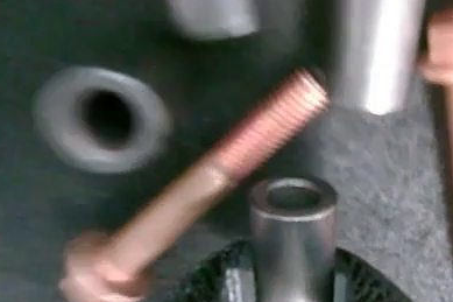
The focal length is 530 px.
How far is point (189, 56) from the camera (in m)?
0.124
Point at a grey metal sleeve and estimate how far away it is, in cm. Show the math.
Location: (295, 248)
Opposite edges: (254, 264), (333, 264)
Size in the image = 333 − 254 = 79 px
Actual size ≈ 1.8 cm
Depth = focal length × actual size / size in the image = 530 × 1.8 / 79 = 12.1 cm
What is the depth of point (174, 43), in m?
0.123
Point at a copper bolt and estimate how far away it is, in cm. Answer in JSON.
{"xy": [195, 191], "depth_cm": 12.6}
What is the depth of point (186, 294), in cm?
10.9
